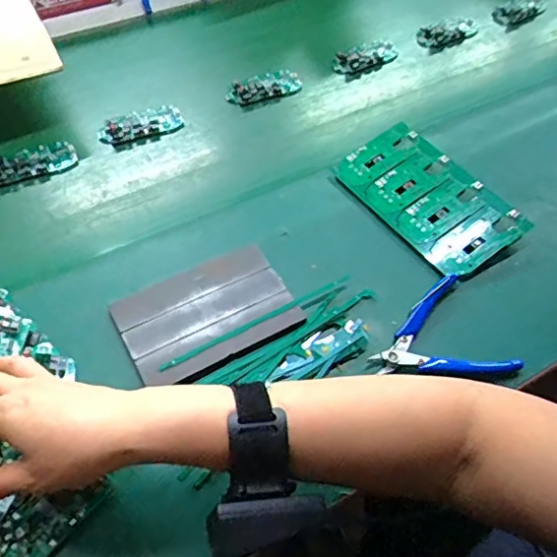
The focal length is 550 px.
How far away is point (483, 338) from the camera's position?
1.657 ft

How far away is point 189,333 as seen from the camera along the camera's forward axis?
1.567 feet

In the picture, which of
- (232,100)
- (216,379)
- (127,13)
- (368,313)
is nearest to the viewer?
(216,379)

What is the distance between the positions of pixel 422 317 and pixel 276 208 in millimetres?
191

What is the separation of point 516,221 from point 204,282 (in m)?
0.31

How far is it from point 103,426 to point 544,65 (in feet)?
2.45

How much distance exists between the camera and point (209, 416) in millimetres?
332

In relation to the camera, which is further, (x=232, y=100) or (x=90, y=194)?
(x=232, y=100)

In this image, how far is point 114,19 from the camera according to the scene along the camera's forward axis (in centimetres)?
79.5

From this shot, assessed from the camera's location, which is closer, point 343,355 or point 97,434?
point 97,434

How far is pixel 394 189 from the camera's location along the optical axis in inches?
23.09

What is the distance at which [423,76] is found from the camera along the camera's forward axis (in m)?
0.74

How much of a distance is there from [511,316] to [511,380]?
2.80 inches

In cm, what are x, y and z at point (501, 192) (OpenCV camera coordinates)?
(23.5, -9.1, 58.2)

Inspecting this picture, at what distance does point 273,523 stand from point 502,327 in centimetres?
29.4

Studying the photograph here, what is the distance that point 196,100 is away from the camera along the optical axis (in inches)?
27.75

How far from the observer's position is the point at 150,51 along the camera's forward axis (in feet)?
2.50

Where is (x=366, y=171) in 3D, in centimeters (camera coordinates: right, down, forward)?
(9.6, -11.6, 60.0)

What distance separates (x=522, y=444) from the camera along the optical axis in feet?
1.00

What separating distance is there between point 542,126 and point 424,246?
253mm

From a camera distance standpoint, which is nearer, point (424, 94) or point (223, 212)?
point (223, 212)

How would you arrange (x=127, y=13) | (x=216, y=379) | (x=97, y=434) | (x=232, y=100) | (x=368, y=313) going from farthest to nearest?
(x=127, y=13), (x=232, y=100), (x=368, y=313), (x=216, y=379), (x=97, y=434)

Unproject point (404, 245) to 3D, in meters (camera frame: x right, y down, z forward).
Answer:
(0.126, -0.033, 0.552)
